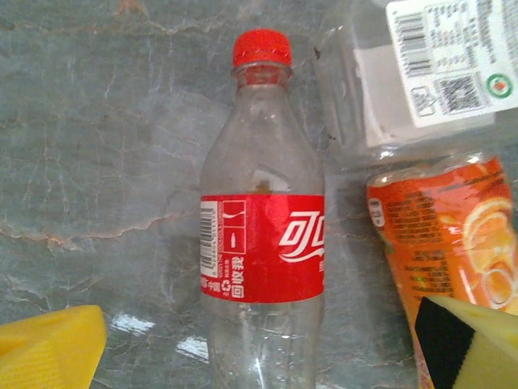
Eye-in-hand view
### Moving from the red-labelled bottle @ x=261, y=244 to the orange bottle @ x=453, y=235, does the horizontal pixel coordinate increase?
Yes

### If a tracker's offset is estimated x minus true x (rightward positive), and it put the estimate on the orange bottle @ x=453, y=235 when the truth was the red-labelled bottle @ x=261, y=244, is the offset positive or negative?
Positive

